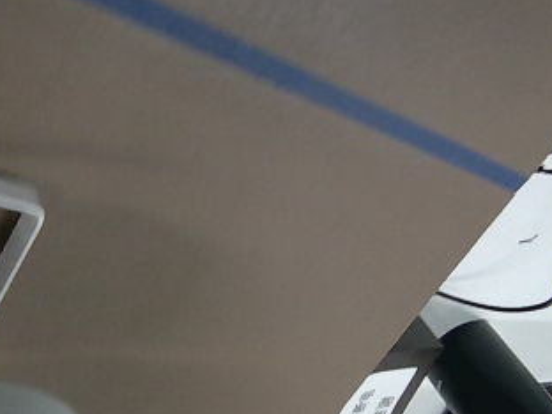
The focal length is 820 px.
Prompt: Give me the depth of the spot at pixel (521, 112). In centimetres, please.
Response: 38.1 centimetres or so.

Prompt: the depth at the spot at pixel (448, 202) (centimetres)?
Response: Somewhere near 39.9 centimetres.

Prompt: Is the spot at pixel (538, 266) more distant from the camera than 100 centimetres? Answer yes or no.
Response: No.

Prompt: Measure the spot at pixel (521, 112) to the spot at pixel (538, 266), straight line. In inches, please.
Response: Best guess: 12.9 inches.

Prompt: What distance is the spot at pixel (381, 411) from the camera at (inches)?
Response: Depth: 22.6 inches.

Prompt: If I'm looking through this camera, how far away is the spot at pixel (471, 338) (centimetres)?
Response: Its depth is about 66.9 centimetres.

